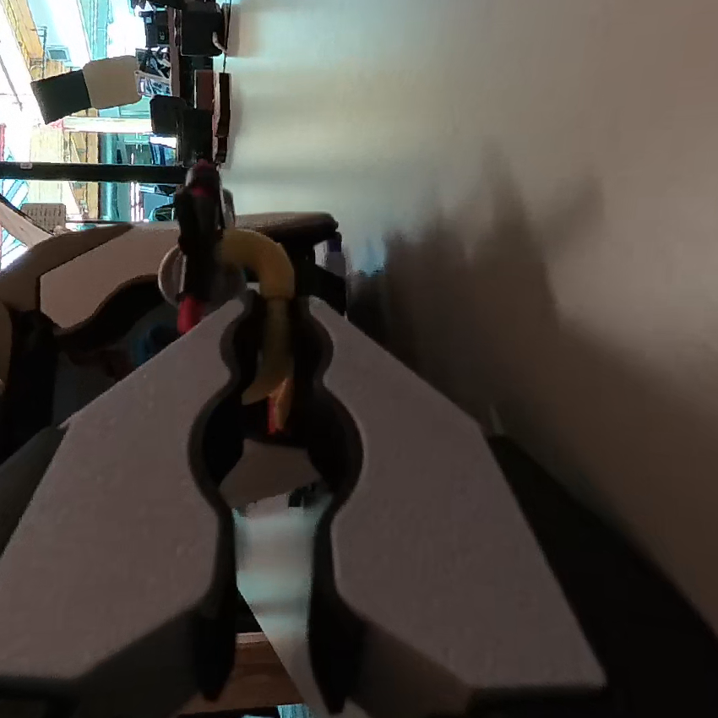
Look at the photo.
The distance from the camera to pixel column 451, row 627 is 7.0 centimetres.
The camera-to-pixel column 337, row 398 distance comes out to 10.2 centimetres.
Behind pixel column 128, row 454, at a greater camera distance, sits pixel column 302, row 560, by 21.8 centimetres.
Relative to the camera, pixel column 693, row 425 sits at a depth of 7.8 centimetres.
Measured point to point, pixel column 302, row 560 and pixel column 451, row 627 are 24.6 centimetres apart.
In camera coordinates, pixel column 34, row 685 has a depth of 6.0 centimetres.
